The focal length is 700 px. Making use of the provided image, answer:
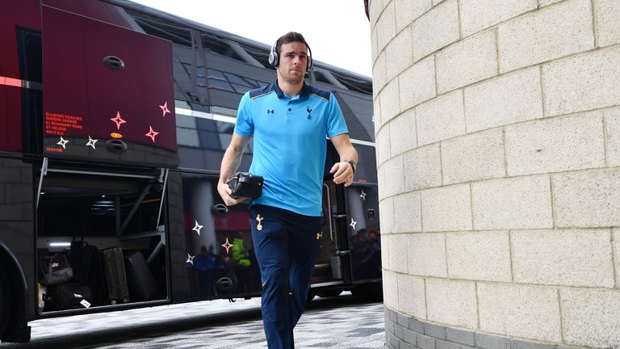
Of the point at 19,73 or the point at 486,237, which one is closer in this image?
the point at 486,237

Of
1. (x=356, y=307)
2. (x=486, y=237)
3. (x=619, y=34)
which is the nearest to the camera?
(x=619, y=34)

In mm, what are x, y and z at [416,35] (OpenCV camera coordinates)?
(561, -726, 3662)

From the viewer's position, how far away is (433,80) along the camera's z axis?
138 inches

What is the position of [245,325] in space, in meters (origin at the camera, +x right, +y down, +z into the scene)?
(-0.74, 1.74, 8.07)

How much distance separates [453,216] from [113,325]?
760cm

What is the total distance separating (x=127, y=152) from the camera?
22.4ft

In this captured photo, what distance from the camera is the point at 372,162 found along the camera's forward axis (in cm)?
1034

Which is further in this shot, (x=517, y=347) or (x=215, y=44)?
(x=215, y=44)

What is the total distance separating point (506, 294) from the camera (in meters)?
2.98

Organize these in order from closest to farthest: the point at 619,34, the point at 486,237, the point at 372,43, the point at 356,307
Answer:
1. the point at 619,34
2. the point at 486,237
3. the point at 372,43
4. the point at 356,307

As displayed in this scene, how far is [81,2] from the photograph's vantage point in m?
6.78

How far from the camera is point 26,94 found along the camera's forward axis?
20.2 ft

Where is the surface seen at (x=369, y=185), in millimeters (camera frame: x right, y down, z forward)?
(864, 159, 10164)

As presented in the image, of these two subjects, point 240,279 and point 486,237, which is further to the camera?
point 240,279

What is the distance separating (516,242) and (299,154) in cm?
122

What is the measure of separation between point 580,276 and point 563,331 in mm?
236

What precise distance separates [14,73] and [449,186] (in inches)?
171

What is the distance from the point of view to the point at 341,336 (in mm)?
6113

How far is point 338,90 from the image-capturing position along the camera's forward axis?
1040cm

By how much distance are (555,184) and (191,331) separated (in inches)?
225

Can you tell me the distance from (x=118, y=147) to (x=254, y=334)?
7.42 feet

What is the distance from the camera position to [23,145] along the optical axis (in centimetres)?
608
